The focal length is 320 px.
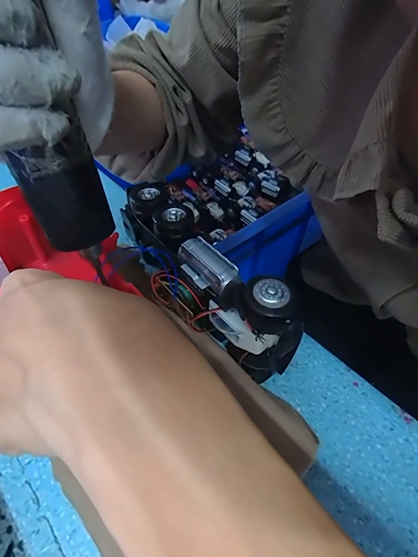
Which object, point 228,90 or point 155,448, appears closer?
point 155,448

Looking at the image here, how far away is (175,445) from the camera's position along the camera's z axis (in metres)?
0.077

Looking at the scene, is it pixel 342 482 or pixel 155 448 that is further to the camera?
pixel 342 482

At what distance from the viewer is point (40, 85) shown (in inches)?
4.27

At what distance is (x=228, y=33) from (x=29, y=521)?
34.6 cm

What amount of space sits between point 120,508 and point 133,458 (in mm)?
12

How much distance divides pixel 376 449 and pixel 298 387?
2.41 inches

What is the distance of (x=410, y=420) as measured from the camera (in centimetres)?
22.5

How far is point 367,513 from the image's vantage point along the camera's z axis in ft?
0.627

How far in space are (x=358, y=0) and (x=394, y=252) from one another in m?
0.156

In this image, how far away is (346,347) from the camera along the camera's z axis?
1.187 ft

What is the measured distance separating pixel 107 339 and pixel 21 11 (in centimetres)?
10.5

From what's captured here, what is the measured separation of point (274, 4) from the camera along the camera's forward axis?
0.178m

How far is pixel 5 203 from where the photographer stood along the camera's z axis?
0.584 feet

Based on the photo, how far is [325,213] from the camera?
0.877ft

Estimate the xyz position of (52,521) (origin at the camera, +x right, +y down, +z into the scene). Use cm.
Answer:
(-9.2, 14.3, 18.7)

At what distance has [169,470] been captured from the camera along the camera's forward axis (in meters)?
0.076

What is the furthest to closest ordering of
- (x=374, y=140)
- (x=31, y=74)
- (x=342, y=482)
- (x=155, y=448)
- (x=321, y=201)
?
1. (x=321, y=201)
2. (x=342, y=482)
3. (x=374, y=140)
4. (x=31, y=74)
5. (x=155, y=448)

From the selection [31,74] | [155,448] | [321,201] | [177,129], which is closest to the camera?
[155,448]

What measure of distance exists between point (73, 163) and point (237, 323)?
0.450 ft

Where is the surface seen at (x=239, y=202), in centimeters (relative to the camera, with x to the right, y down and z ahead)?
(6.4, -16.2, 67.8)

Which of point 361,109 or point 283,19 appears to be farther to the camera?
point 361,109

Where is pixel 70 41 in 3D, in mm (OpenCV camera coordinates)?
(-56, -96, 129)
